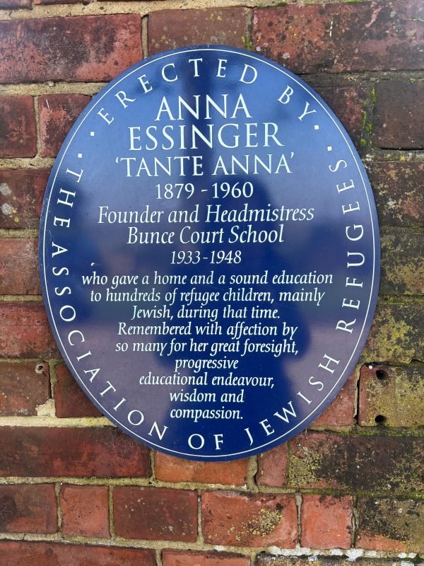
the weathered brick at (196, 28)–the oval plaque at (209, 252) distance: 25 cm.
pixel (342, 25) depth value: 70 cm.
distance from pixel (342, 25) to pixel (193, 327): 38 cm.
